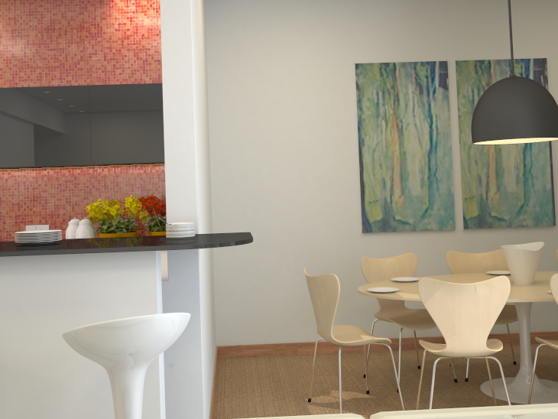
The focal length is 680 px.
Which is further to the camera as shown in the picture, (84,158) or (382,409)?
(84,158)

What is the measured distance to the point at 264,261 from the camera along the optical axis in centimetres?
597

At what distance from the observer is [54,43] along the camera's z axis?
5.79m

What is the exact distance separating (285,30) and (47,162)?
7.69 feet

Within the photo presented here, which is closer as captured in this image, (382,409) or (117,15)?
(382,409)

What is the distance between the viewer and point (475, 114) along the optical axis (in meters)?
4.70

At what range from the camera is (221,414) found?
14.6 feet

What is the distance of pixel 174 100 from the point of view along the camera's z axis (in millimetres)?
3424

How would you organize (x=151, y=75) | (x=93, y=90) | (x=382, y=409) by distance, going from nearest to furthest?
(x=382, y=409) < (x=93, y=90) < (x=151, y=75)

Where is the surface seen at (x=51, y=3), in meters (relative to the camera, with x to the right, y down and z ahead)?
(-2.00, -1.81, 5.78)

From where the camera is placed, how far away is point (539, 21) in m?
6.10

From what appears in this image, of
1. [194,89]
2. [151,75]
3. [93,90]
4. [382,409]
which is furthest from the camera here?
[151,75]

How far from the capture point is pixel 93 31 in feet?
19.1

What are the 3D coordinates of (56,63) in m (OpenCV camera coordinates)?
(-1.95, -1.28, 5.80)

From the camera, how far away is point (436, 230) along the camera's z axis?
6.05 metres

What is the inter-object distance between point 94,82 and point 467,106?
10.9ft

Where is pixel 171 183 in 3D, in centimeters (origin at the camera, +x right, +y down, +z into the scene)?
(-55, -13, 343)

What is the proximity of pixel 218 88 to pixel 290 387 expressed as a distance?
2589mm

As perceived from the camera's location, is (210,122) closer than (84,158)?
No

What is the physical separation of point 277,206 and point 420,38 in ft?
6.48

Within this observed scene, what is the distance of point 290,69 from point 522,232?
253 cm

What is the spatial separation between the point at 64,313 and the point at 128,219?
2.81 metres

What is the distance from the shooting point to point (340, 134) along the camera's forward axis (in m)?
5.99
